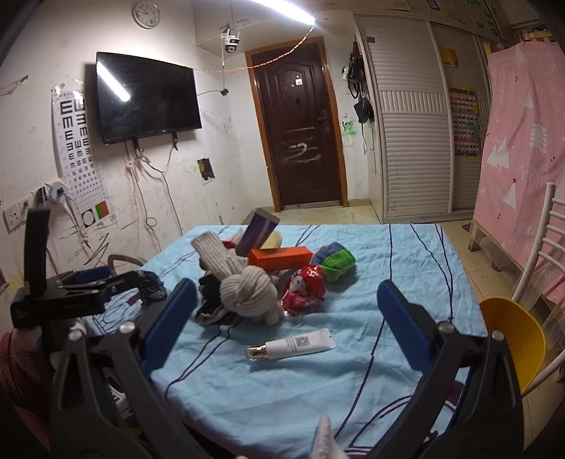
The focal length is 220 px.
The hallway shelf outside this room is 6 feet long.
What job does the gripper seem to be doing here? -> It seems to be getting ready to pick up or sort the small items on the cloth-covered surface.
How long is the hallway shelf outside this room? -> The hallway shelf is 6 feet long.
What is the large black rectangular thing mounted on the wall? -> A flat-screen TV
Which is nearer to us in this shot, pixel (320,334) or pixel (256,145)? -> pixel (320,334)
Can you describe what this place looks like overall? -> It is a lived-in room with white walls, a dark reddish-brown door, a pale wardrobe and a wall-mounted screen. In front is a surface covered in light blue cloth with dark lines, holding a small pile of mixed items and a white tube. Black gripper parts frame the near edge, and a pink curtain hangs on the right.
